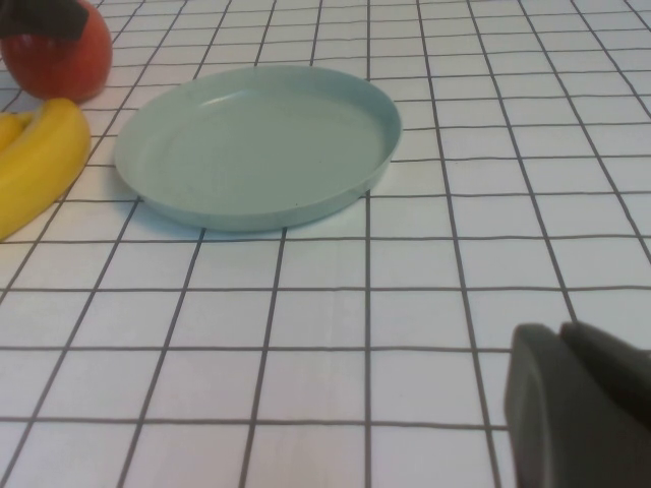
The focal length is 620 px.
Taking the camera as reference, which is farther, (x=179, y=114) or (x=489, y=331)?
(x=179, y=114)

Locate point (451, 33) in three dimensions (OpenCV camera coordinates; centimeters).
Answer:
(11.3, -20.0, 55.2)

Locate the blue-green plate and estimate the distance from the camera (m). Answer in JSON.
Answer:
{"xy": [254, 143], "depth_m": 0.423}

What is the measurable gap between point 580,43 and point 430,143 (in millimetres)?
205

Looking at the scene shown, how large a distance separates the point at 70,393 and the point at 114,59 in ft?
1.195

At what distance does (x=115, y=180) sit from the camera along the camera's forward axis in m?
0.404

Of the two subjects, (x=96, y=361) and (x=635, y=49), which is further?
(x=635, y=49)

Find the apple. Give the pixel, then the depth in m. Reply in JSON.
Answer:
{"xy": [61, 55], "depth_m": 0.424}

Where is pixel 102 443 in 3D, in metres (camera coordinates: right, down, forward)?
(-0.091, 0.077, 0.255)

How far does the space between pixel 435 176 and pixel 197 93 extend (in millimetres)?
192

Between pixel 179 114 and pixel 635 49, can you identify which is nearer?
pixel 179 114

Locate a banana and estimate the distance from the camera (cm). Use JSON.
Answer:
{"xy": [41, 162], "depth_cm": 36.7}

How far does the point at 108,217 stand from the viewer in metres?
0.374

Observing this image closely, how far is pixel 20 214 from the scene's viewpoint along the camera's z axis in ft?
1.177

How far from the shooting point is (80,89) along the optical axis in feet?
1.479

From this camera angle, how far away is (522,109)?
445mm

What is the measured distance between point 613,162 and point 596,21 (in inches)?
9.14

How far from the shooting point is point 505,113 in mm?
441

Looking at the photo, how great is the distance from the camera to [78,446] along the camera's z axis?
0.255 metres

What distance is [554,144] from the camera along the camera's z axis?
1.336 feet
